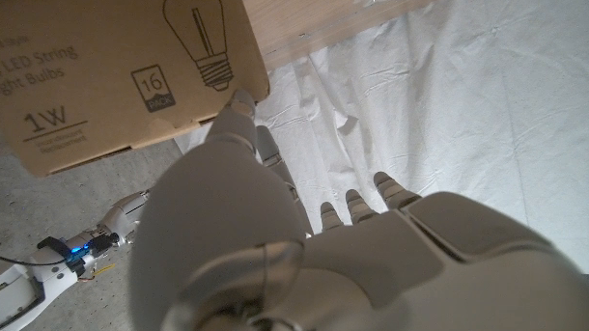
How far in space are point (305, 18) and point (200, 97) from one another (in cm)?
24.7

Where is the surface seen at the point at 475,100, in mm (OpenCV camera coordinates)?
(465, -152, 544)

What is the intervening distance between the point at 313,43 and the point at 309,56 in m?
0.174

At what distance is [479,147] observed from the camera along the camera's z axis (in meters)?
0.570

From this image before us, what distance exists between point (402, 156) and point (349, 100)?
233 millimetres

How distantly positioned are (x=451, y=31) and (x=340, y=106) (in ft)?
1.066

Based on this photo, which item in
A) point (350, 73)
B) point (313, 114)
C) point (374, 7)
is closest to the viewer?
point (374, 7)

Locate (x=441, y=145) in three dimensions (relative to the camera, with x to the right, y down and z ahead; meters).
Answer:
(0.422, -0.053, 0.605)

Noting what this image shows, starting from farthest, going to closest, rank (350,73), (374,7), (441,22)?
1. (350,73)
2. (441,22)
3. (374,7)

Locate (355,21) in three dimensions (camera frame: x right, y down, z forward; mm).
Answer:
(127, -273, 451)

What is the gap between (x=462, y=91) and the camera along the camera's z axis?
21.60 inches

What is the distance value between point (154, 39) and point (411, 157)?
688mm

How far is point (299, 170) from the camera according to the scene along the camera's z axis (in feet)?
2.951

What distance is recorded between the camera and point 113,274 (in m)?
0.735

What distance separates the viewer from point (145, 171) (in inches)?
32.24

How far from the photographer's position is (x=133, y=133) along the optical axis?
139 millimetres

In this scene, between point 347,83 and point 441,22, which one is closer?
point 441,22

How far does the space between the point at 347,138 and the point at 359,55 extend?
23.7 cm

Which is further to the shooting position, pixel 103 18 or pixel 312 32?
pixel 312 32

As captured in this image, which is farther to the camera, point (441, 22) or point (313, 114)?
point (313, 114)

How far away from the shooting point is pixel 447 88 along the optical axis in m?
0.560

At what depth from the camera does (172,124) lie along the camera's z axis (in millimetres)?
143

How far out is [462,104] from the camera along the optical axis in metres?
0.557
